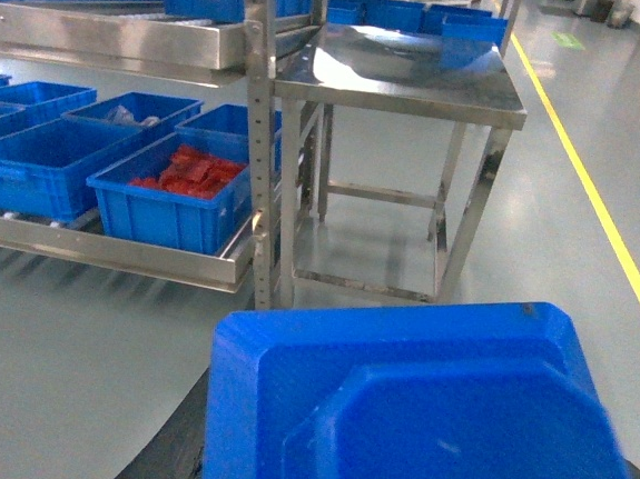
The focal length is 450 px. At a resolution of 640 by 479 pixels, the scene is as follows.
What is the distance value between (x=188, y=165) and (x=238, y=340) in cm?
146.5

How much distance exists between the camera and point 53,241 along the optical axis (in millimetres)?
1217

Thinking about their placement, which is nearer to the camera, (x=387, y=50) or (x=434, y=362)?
(x=434, y=362)

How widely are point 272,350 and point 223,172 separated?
4.639 ft

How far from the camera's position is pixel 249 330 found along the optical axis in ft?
0.254

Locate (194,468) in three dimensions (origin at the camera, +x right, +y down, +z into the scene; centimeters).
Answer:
(-2.1, 3.8, 7.2)

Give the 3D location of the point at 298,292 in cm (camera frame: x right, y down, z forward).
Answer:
(-7.5, 19.0, 158.5)

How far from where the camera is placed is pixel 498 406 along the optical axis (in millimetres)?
60

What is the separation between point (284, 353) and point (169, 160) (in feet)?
5.007

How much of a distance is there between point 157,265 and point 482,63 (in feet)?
3.384

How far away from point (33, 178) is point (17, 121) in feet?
1.891

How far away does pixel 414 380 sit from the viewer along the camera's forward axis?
6.0cm

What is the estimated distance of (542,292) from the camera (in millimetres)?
1673

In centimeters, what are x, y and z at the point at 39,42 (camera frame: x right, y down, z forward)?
(-54.4, -38.3, 87.4)

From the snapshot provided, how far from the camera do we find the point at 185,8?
1.276 metres

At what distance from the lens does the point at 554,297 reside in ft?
5.408

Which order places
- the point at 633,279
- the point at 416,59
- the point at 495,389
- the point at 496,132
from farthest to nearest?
the point at 633,279
the point at 416,59
the point at 496,132
the point at 495,389

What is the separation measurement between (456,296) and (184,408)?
1.631 meters

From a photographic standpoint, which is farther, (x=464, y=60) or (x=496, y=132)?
(x=464, y=60)

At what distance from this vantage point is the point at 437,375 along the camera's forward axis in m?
0.061

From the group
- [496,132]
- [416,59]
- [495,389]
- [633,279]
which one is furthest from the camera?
[633,279]

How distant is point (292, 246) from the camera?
1.300 m

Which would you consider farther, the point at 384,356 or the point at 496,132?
the point at 496,132
